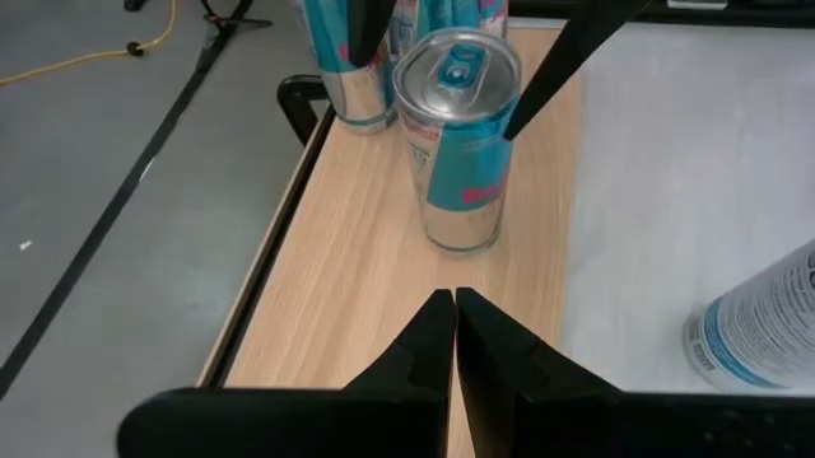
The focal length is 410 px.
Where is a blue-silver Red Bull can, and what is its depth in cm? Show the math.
Position in the image: (456, 76)
Endpoints: (404, 133), (511, 146)
Size in pixels = sqrt((511 - 404)**2 + (146 - 133)**2) = 108 px
Actual size ~ 4.8 cm
Distance = focal length * actual size / size in pixels = 410 * 4.8 / 108 = 18.2 cm
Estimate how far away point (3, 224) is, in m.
1.570
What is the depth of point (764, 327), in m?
0.192
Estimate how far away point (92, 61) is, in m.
1.975
